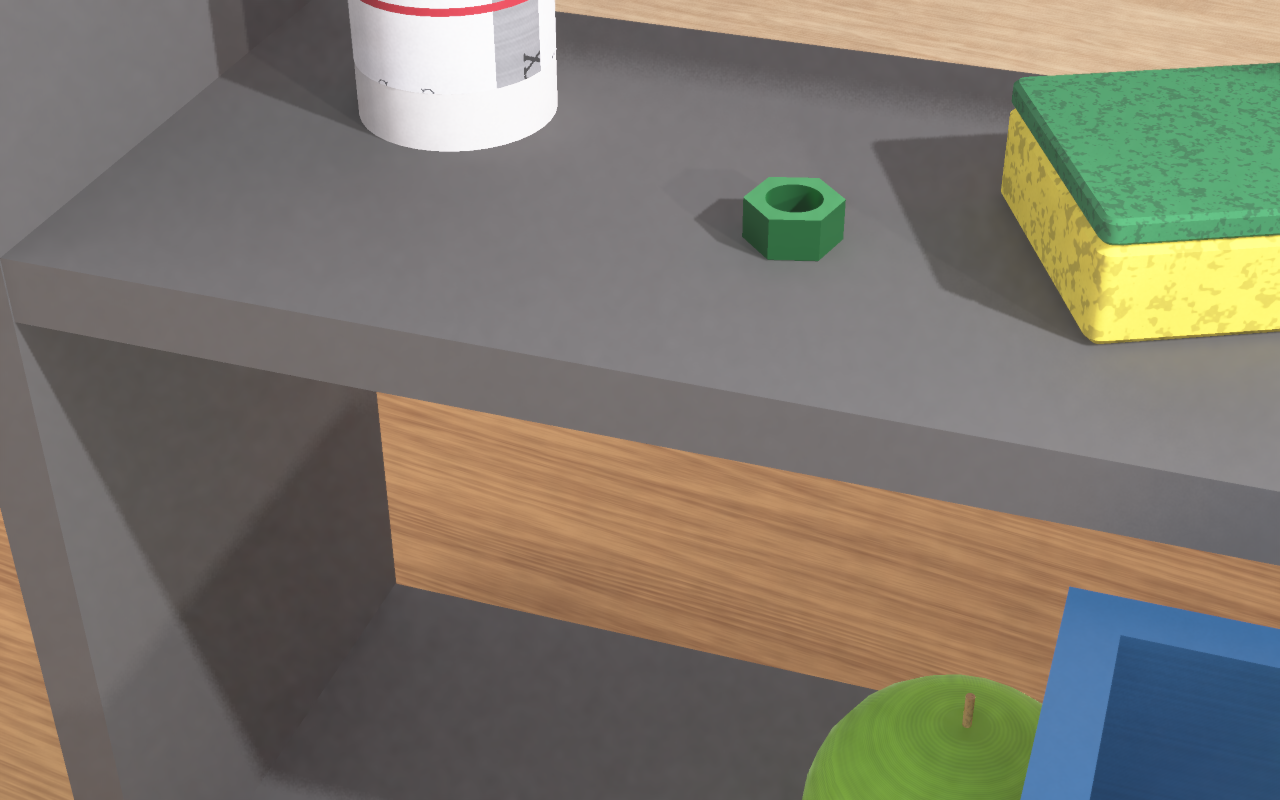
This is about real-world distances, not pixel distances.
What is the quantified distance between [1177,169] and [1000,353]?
0.169ft

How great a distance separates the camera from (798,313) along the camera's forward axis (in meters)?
0.387

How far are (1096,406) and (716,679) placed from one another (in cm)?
28.4

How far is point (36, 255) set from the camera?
408mm

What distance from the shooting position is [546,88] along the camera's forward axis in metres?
0.455

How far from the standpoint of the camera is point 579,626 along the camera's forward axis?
643mm

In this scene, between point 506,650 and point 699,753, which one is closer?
point 699,753

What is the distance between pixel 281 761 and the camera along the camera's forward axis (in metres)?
0.591

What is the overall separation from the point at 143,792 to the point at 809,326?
24.7 cm

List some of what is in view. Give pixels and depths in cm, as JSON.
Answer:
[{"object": "nut", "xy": [793, 218], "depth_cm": 39.9}]

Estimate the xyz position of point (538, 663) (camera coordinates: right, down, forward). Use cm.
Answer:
(-3.4, 8.8, 62.8)

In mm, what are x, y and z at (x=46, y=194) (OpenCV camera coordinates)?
(-133, -46, 420)

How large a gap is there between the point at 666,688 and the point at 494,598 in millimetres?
91

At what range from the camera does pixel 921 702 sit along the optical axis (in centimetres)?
50.4

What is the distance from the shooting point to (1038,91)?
0.406 metres

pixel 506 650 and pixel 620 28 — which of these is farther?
pixel 506 650

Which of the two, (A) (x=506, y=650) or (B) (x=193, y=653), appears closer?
(B) (x=193, y=653)

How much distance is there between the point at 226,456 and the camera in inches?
20.63
